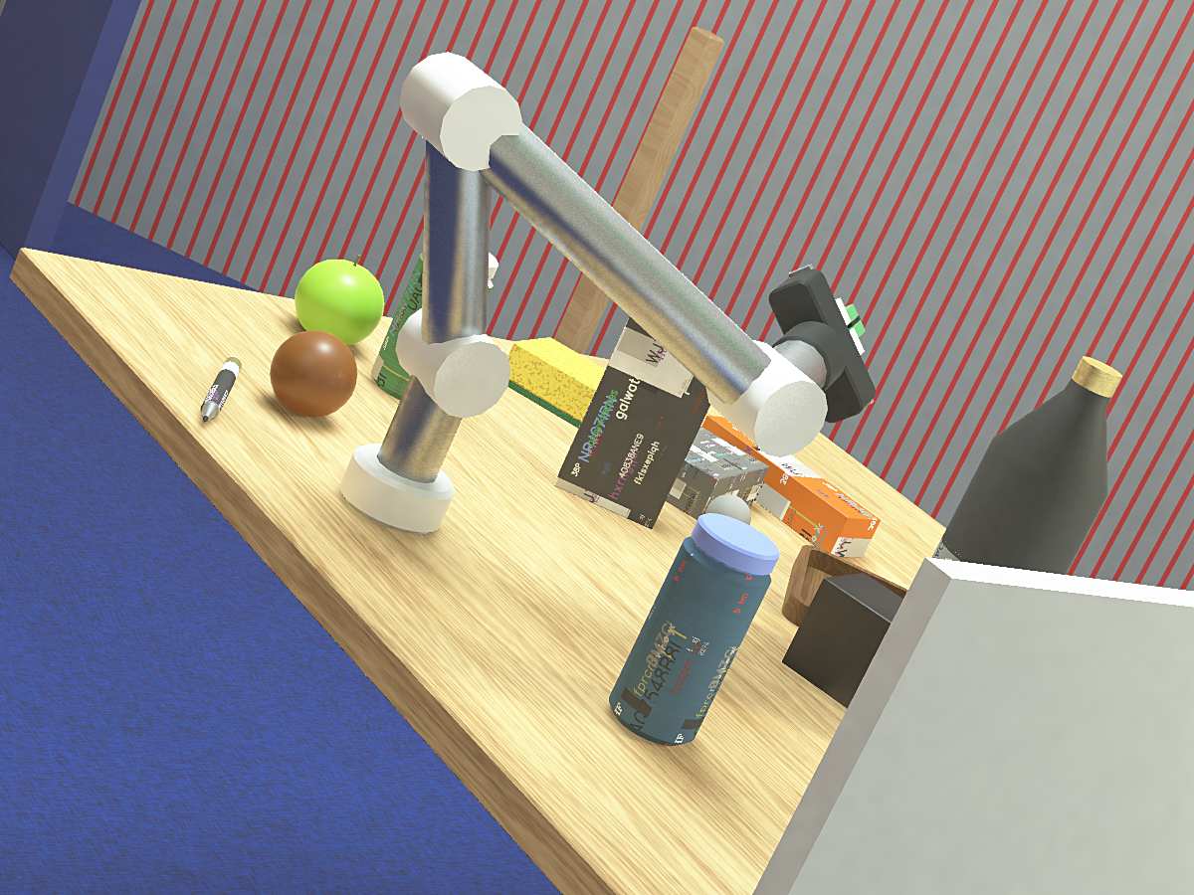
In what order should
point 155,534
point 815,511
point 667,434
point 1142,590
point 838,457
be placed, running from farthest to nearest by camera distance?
point 155,534 → point 838,457 → point 815,511 → point 667,434 → point 1142,590

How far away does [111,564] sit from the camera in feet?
10.206

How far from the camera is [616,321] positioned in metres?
4.430

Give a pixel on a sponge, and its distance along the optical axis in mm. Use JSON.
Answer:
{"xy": [554, 377], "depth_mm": 2047}

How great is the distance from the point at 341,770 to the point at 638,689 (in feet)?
4.712

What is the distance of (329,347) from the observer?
1.743 m

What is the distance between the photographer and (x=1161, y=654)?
4.156 feet

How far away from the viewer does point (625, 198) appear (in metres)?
3.327

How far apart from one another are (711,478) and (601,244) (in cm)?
42.9

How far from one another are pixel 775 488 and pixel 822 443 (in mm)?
312

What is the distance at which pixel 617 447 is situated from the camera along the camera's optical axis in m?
1.855

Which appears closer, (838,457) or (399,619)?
(399,619)

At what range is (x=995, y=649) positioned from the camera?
1.171 m

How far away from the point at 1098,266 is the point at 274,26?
161.9 centimetres

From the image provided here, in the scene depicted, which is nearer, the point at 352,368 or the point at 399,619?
the point at 399,619

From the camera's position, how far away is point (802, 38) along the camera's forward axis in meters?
4.245

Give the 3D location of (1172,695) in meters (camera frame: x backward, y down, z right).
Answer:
(-1.296, 0.140, 0.324)

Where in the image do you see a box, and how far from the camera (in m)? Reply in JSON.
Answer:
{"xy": [842, 633], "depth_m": 1.686}

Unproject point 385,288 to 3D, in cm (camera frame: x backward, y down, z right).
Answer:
(-448.2, -30.9, -41.2)
